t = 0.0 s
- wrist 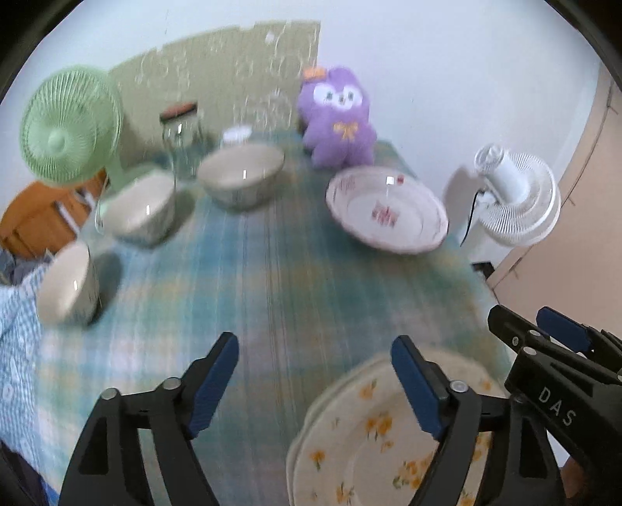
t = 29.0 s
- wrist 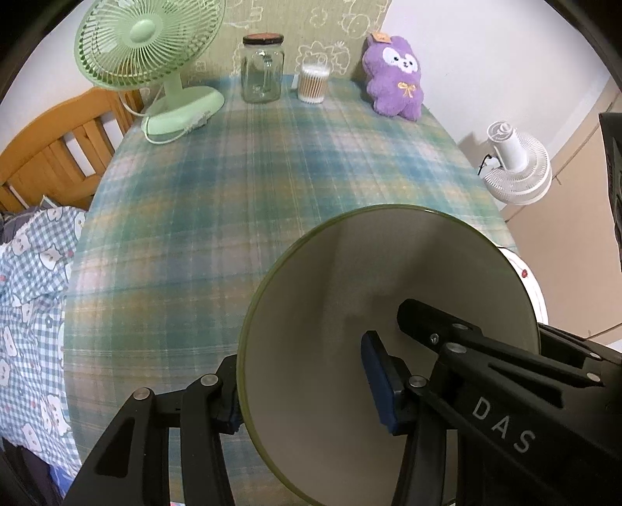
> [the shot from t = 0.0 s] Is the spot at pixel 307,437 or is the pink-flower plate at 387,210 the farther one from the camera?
pink-flower plate at 387,210
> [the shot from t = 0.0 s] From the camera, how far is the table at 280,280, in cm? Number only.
26.8
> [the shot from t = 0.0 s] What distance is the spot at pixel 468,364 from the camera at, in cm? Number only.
17.5
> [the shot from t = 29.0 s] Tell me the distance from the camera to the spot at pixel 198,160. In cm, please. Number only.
28.6
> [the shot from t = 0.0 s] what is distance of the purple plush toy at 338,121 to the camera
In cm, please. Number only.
34.8
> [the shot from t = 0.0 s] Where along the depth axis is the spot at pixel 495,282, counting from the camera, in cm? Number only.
107.7
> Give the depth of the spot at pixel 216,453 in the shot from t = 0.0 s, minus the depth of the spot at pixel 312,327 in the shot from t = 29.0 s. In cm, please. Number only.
5.0
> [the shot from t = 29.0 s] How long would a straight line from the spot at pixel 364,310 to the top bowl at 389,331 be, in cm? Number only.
2.1
